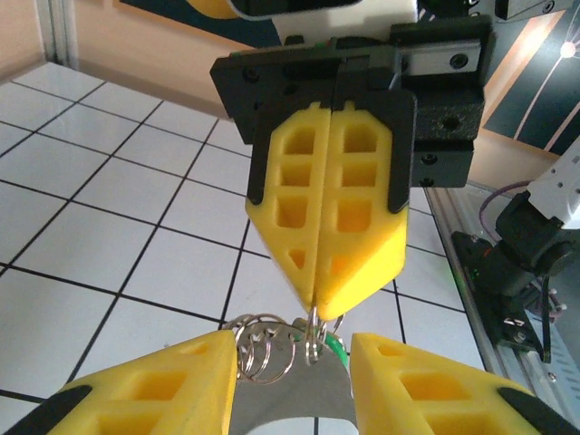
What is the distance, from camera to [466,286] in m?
0.496

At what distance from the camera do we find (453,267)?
52.3 centimetres

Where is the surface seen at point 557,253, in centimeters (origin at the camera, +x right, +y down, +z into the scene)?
(31.0, 3.9, 40.8)

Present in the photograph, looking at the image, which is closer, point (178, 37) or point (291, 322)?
point (291, 322)

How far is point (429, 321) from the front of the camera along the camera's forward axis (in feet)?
1.409

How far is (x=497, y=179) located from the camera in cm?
75.8

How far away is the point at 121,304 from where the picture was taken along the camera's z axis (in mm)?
330

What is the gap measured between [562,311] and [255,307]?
0.440 metres

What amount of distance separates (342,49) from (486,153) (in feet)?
2.346

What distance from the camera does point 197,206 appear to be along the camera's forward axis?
45.5cm

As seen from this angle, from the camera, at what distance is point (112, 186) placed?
0.435 metres

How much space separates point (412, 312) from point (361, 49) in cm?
37.5

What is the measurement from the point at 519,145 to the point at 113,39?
0.801 metres

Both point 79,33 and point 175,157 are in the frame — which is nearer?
point 175,157

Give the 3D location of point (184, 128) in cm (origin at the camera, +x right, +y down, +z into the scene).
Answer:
(-16.8, -14.8, 57.9)

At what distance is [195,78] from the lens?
0.673 meters

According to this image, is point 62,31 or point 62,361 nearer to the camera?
point 62,361
